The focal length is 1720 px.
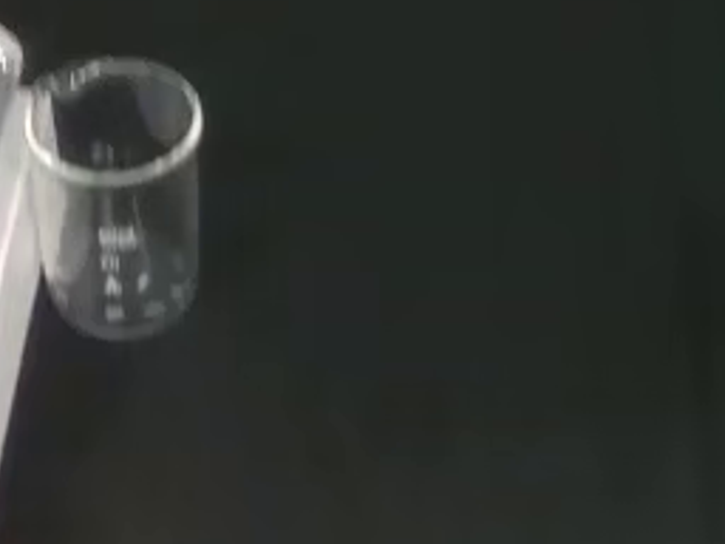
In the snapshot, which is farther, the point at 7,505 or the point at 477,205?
the point at 477,205

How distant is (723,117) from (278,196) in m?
0.172

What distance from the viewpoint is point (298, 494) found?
523 mm

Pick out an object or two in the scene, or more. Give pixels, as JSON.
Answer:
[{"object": "beaker", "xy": [117, 196]}]

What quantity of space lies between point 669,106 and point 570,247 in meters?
0.085

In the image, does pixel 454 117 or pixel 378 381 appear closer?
pixel 378 381

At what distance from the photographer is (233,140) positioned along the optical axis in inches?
24.32

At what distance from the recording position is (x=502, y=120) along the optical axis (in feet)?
2.075

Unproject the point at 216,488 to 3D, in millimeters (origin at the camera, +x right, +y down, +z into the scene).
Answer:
(-43, 64, 523)

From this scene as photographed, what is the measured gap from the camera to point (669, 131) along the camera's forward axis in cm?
63.5

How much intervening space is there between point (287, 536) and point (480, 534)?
5.7 cm

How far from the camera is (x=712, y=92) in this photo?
25.59 inches

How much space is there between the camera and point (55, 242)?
53.7cm

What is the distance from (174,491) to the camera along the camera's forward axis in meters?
0.522

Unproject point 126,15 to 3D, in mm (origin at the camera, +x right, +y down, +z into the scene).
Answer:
(-91, -98, 658)

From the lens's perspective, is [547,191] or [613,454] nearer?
[613,454]

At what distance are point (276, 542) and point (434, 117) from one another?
0.615 ft

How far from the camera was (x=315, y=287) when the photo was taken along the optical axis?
22.65 inches
